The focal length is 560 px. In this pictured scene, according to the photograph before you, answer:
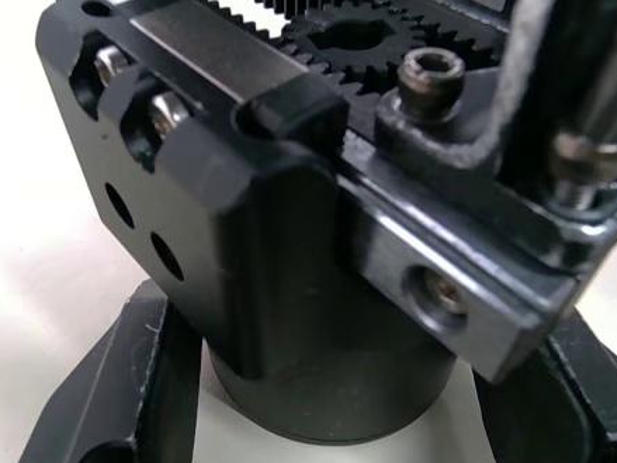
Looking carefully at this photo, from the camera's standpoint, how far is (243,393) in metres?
0.086

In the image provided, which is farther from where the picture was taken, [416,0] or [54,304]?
[54,304]

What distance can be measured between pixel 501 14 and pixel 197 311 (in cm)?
4.9

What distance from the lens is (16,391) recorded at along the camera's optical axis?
9.3 cm

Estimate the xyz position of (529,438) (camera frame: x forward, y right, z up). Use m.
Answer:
(0.071, 0.028, -0.027)

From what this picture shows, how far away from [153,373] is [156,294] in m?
0.016

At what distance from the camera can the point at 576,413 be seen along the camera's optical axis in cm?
6.1

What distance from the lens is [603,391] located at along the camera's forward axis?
0.203 ft

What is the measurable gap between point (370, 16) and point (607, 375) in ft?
0.164

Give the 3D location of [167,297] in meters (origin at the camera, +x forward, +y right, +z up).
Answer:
(0.068, -0.018, -0.008)

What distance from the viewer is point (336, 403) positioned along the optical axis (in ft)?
0.254

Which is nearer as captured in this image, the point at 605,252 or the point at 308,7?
the point at 605,252

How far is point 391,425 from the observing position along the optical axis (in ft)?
0.290

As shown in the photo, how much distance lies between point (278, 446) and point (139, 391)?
3.7 centimetres

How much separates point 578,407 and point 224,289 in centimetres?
4.1

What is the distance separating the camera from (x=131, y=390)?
0.199 ft

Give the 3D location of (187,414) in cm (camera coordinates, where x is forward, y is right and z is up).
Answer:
(7.5, -1.7, -2.5)

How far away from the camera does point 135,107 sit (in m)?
0.056

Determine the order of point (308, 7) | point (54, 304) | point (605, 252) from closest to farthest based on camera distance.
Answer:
1. point (605, 252)
2. point (308, 7)
3. point (54, 304)

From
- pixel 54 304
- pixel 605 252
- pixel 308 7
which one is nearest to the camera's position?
pixel 605 252

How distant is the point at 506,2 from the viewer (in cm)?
6.5

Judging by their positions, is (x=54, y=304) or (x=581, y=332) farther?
(x=54, y=304)
